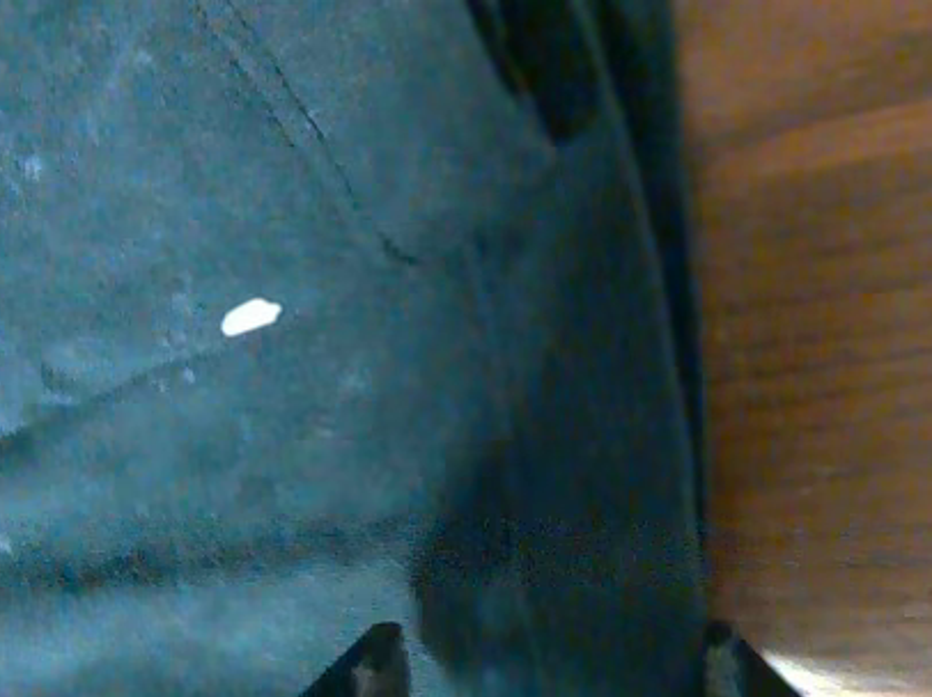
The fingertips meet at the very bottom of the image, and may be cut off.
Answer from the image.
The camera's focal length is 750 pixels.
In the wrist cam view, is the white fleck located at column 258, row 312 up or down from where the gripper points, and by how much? Up by 1.6 inches.
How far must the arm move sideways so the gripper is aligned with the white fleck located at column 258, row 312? Left by 1.6 inches.
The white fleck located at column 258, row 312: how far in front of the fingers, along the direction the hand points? 1.0 inches.
